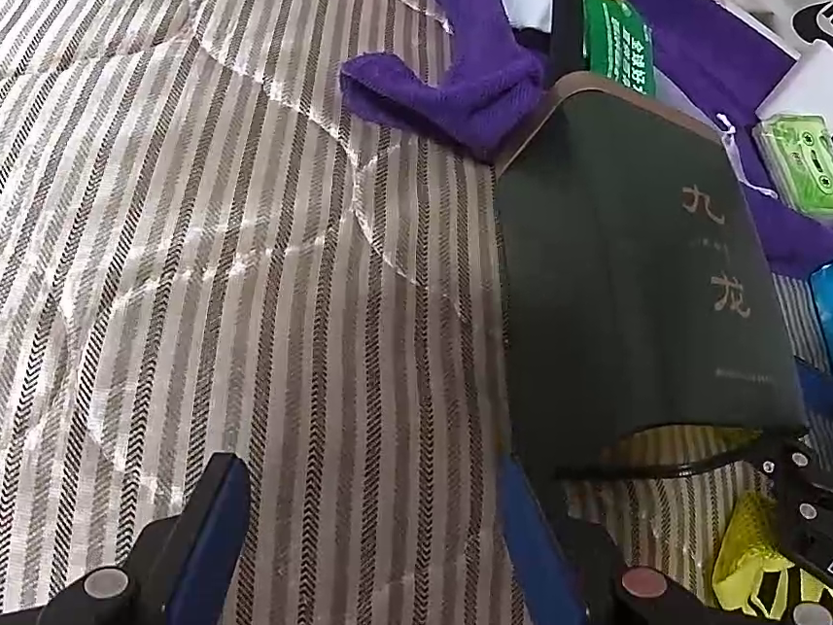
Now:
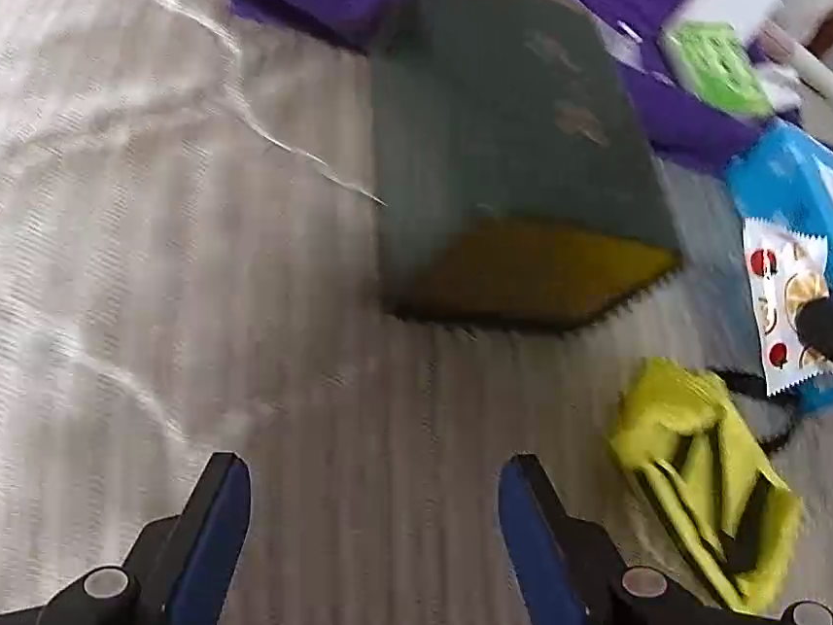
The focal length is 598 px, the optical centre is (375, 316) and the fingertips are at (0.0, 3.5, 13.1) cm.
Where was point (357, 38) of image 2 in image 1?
[484, 152]
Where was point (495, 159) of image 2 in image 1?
[648, 334]
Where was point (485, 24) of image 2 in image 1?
[635, 170]
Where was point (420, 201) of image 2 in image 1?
[568, 369]
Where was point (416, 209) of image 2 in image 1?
[565, 378]
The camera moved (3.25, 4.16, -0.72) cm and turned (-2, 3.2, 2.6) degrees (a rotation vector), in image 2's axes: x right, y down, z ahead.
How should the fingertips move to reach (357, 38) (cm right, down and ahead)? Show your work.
Match in image 1: (484, 152)
Lens distortion: too large to triangulate
Depth ≈ 22.3 cm
Right of the camera ≈ -0.7 cm
Down from the camera ≈ -11.2 cm
From the fingertips = (right, down, depth) - fingertips = (-0.7, -11.2, 22.3) - (0.0, 3.5, 13.1) = (-0.7, -14.7, 9.2) cm
Between the fingers? no
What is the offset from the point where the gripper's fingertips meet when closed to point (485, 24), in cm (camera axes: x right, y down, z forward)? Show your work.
Match in image 1: (635, 170)
Lens distortion: too large to triangulate
Depth ≈ 17.2 cm
Right of the camera ≈ 3.5 cm
Down from the camera ≈ -9.3 cm
From the fingertips = (right, down, depth) - fingertips = (3.5, -9.3, 17.2) - (0.0, 3.5, 13.1) = (3.5, -12.8, 4.1) cm
Between the fingers? no
